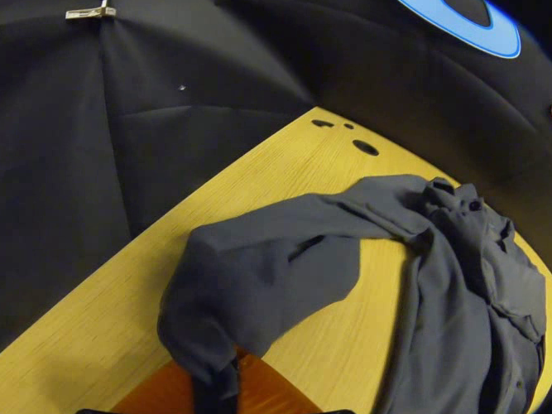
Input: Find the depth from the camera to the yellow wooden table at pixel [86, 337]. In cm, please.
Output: The yellow wooden table at pixel [86, 337] sits about 12.2 cm away.
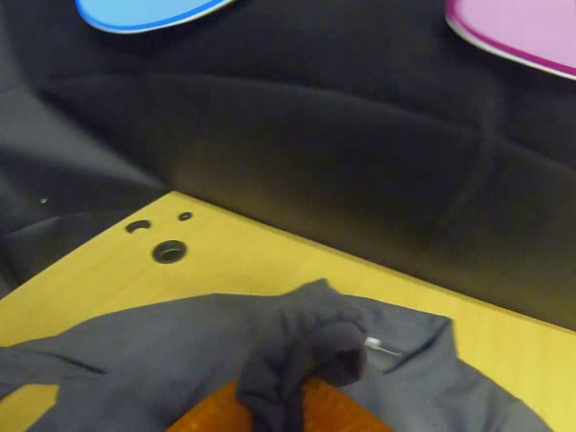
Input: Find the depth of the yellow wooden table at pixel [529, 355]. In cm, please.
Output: The yellow wooden table at pixel [529, 355] sits about 28.7 cm away.
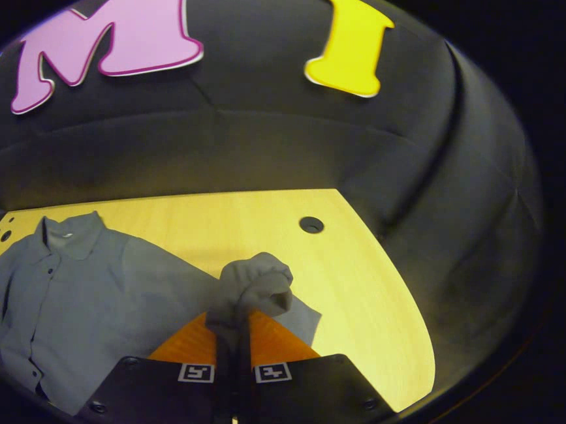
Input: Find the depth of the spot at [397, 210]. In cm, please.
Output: The spot at [397, 210] sits about 63.7 cm away.
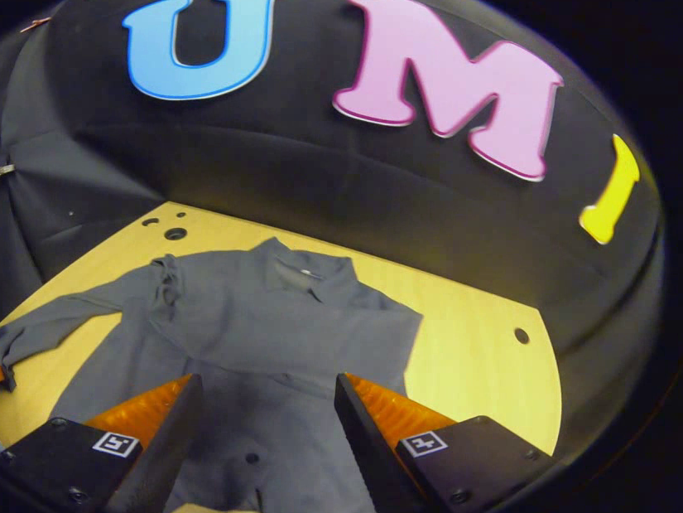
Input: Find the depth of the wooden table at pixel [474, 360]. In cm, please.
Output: The wooden table at pixel [474, 360] sits about 44.0 cm away.
